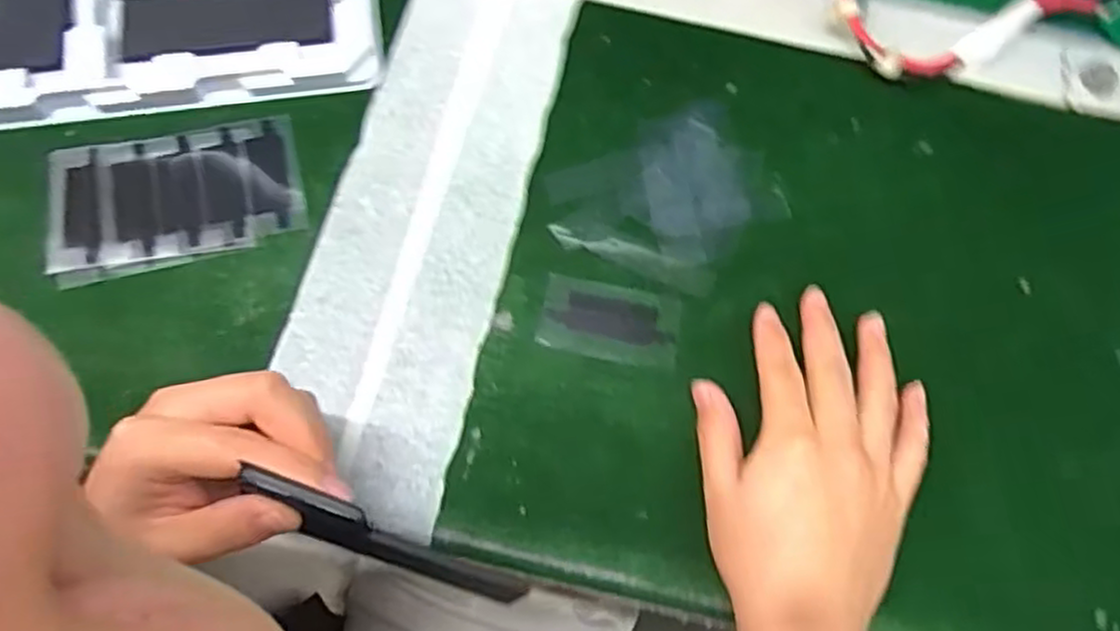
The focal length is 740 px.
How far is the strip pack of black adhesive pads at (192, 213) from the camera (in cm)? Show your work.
Endpoints: (48, 221), (300, 173)
True size ≈ 12.6 cm
Size in the image = √((300 − 48)² + (221 − 173)²) = 257 px
Distance = focal length × true size / size in the image = 740 × 12.6 / 257 = 36.3 cm
